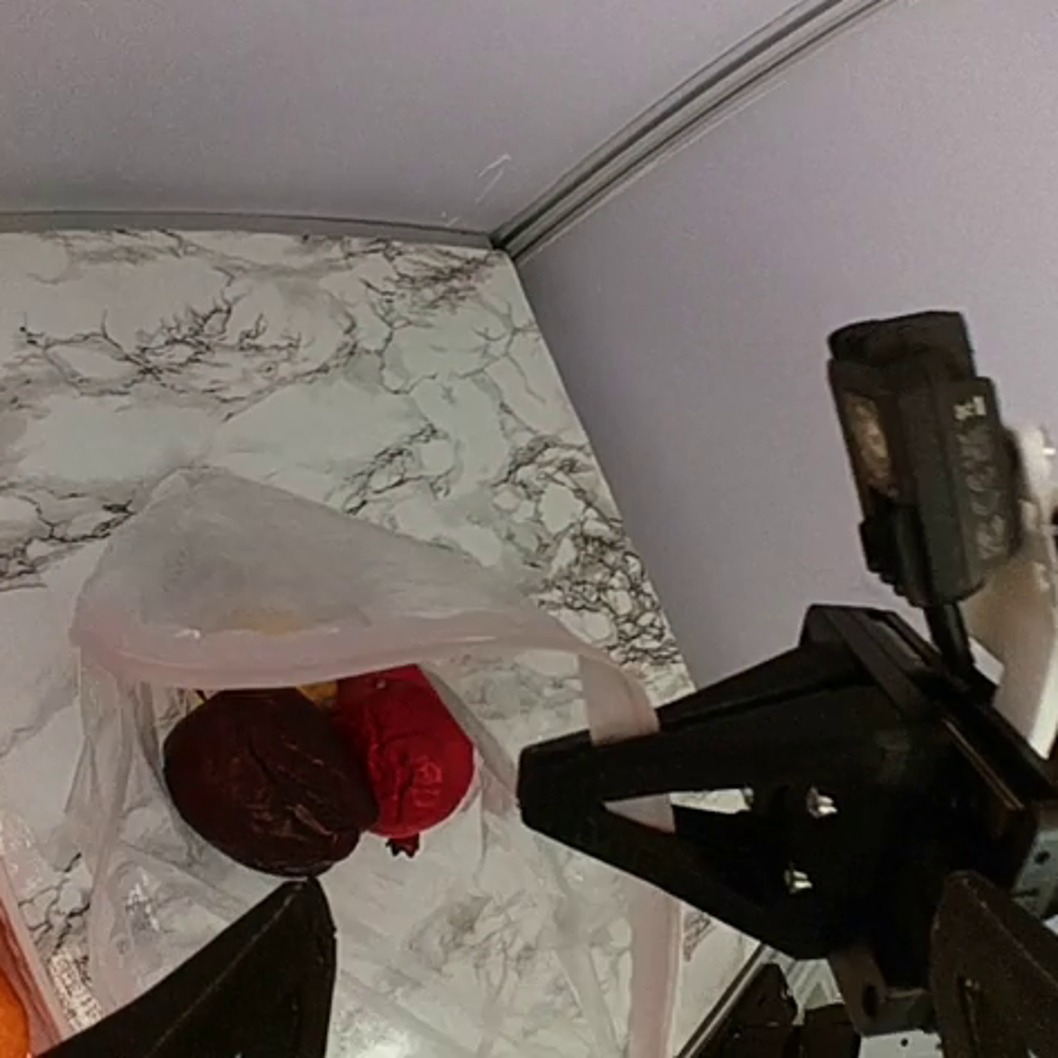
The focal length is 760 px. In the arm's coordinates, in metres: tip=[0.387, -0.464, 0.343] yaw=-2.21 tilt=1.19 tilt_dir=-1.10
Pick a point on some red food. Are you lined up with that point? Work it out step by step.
Red food: pixel (418, 756)
Spot straight below the gripper: (125, 893)
Offset right in the picture: about 0.082 m
Offset up in the picture: about 0.074 m
Picture right, in the arm's axes = (cos(yaw), sin(yaw)) = (cos(-2.21), sin(-2.21)) = (-0.597, -0.803)
Picture up, in the arm's axes = (-sin(yaw), cos(yaw)) = (0.803, -0.597)
Move = offset right * picture right + offset up * picture up = 0.082 * (-0.597, -0.803) + 0.074 * (0.803, -0.597) = (0.010, -0.110) m
Goal = tip + move = (0.387, -0.464) + (0.010, -0.110) = (0.397, -0.574) m
Length of the move = sqrt(0.010^2 + (-0.110)^2) = 0.110 m
Lined up (within 0.02 m)? 0.110 >= 0.02, so no
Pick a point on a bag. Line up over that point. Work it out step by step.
Bag: pixel (487, 944)
Spot straight below the gripper: (125, 893)
Offset right in the picture: about 0.228 m
Offset up in the picture: about 0.000 m
Picture right, in the arm's axes = (cos(yaw), sin(yaw)) = (cos(-2.21), sin(-2.21)) = (-0.597, -0.803)
Picture up, in the arm's axes = (-sin(yaw), cos(yaw)) = (0.803, -0.597)
Move = offset right * picture right + offset up * picture up = 0.228 * (-0.597, -0.803) + 0.000 * (0.803, -0.597) = (-0.136, -0.183) m
Goal = tip + move = (0.387, -0.464) + (-0.136, -0.183) = (0.251, -0.647) m
Length of the move = sqrt((-0.136)^2 + (-0.183)^2) = 0.228 m
Lined up to begin with (within 0.02 m)? 0.228 >= 0.02, so no
